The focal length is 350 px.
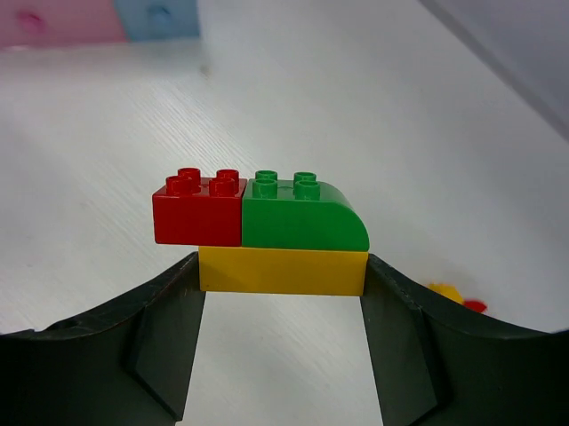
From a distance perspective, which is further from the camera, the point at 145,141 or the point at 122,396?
the point at 145,141

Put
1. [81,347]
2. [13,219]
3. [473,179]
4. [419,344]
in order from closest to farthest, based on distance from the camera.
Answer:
[81,347], [419,344], [13,219], [473,179]

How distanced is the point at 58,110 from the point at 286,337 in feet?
1.00

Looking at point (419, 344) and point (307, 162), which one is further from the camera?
point (307, 162)

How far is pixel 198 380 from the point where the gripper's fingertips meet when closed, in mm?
215

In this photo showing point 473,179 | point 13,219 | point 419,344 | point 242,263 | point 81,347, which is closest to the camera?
point 81,347

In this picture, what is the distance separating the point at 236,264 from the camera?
0.13m

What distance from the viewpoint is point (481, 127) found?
1.302 ft

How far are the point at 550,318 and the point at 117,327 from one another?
1.453 ft

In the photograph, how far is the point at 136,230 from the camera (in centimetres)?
32.1

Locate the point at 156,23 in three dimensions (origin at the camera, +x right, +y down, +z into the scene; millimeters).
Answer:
(-121, -182, 335)

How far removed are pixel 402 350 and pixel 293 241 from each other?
0.05 meters

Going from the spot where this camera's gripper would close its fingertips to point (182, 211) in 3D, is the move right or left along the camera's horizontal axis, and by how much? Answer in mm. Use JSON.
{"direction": "left", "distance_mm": 35}

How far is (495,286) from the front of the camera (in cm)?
36.4

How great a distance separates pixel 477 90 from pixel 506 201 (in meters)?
0.14

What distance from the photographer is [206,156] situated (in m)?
0.34

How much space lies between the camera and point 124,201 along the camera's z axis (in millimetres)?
324

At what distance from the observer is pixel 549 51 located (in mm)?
392

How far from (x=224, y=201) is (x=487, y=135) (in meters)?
0.38

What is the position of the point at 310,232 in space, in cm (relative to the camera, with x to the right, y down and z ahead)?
(1.1, 0.8, 12.7)

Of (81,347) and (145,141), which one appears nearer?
(81,347)

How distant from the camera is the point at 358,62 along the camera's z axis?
388 mm

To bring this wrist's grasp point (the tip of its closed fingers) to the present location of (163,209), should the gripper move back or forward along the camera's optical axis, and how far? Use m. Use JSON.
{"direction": "back", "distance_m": 0.025}

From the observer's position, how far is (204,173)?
340mm

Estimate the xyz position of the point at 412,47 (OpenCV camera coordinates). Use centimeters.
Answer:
(15.2, -19.0, 40.2)

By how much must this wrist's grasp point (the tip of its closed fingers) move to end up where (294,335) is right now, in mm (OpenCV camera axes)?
(12, 94, 176)
